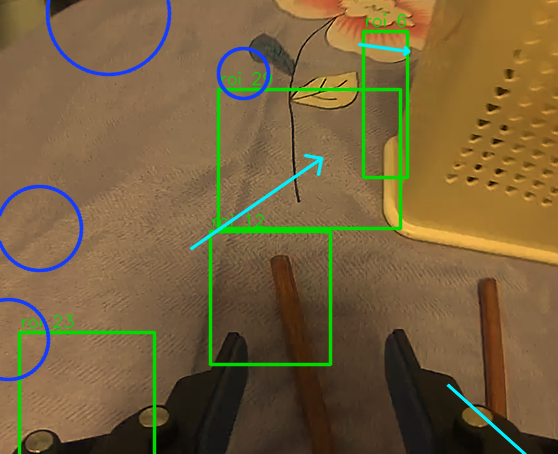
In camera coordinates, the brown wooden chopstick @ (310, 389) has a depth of 126 millimeters.
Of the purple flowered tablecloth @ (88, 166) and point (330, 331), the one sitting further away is the purple flowered tablecloth @ (88, 166).
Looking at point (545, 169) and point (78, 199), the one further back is point (78, 199).
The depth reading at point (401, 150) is 170 millimeters.
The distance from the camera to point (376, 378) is 131 millimeters.
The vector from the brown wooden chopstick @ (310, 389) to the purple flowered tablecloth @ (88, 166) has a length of 142 millimeters.
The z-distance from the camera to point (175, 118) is 197 millimeters.
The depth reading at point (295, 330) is 138 millimeters.
